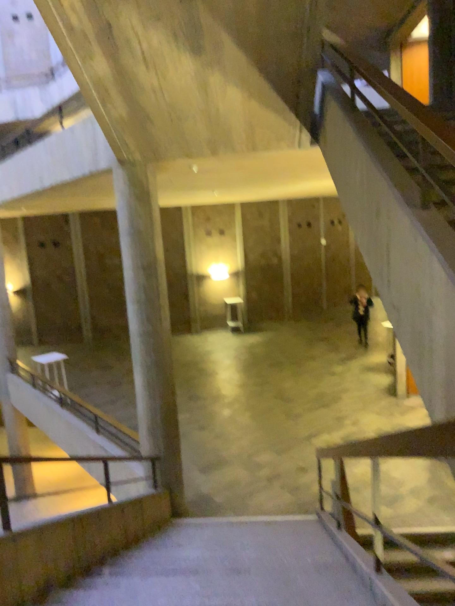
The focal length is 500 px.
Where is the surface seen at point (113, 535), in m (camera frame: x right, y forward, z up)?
(-0.94, 4.19, -1.98)

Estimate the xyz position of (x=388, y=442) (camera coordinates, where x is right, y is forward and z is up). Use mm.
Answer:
(639, 1987, -577)

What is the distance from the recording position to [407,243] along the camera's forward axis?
255 centimetres

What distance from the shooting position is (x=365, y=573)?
325cm

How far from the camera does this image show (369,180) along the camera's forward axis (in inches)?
127

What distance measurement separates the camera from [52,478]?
10.9 ft

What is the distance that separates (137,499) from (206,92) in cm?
400

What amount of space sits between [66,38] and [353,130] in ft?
8.21

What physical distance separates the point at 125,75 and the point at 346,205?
7.68ft

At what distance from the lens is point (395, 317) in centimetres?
290

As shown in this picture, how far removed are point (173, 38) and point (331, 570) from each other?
438cm

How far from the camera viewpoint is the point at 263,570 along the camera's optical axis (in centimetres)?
374

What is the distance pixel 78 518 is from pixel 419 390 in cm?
245

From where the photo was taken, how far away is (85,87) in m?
4.80

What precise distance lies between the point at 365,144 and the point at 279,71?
159 centimetres

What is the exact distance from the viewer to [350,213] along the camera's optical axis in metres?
4.32

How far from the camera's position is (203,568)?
3.84 m

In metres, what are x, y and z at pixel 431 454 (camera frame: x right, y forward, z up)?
(0.77, 1.89, -0.59)
